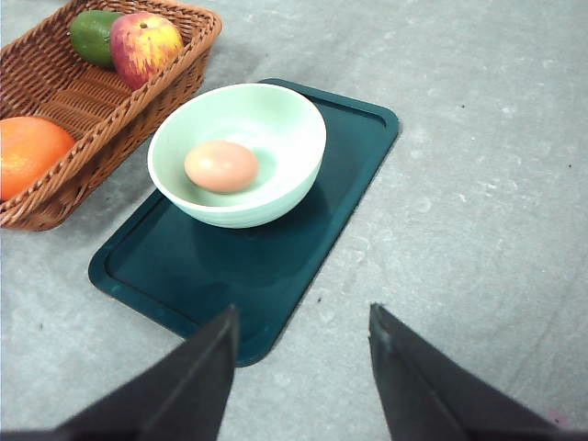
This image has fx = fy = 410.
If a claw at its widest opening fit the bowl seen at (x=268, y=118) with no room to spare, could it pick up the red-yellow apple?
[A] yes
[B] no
A

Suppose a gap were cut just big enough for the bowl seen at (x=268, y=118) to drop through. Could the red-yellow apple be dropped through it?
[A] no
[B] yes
B

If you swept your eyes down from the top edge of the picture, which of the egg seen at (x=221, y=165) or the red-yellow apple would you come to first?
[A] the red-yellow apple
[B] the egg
A

